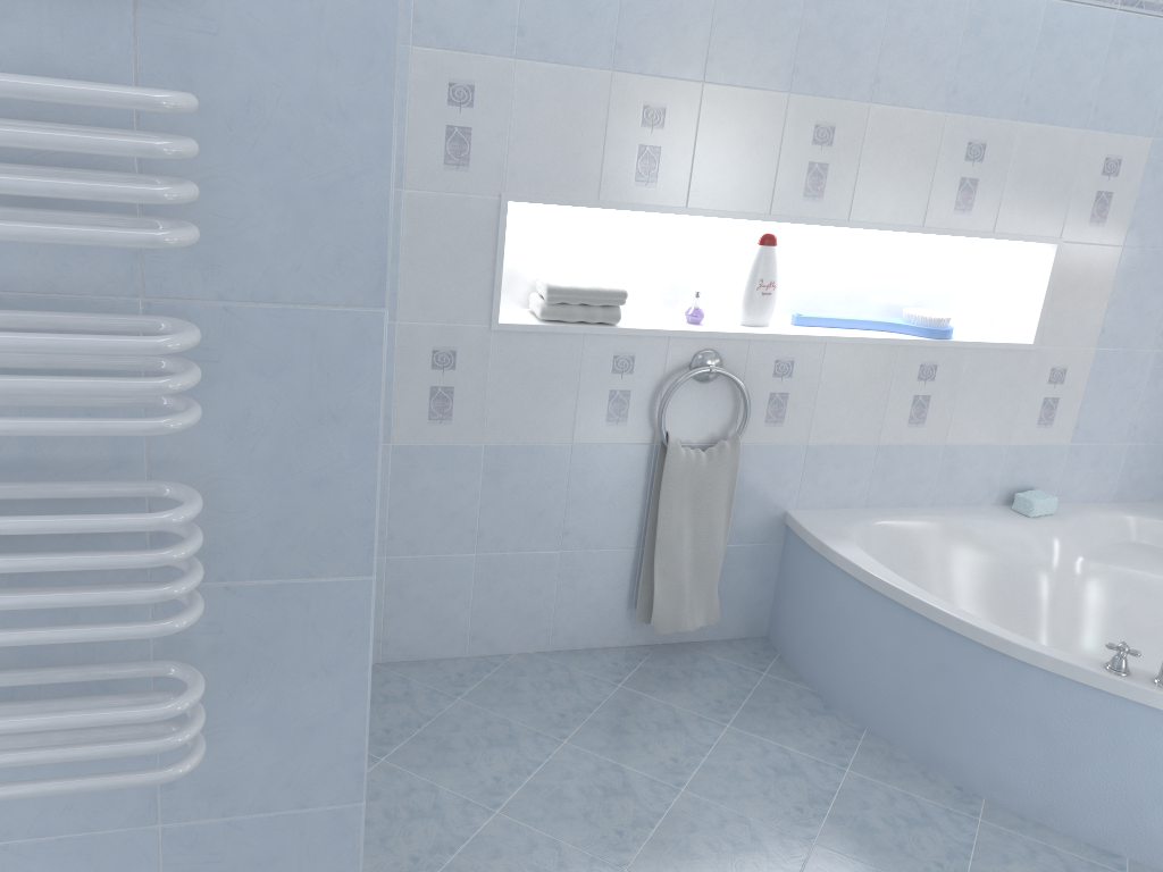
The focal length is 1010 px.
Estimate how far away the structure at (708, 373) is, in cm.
290.9
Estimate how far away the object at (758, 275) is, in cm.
298.1
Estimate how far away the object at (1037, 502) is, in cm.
336.4
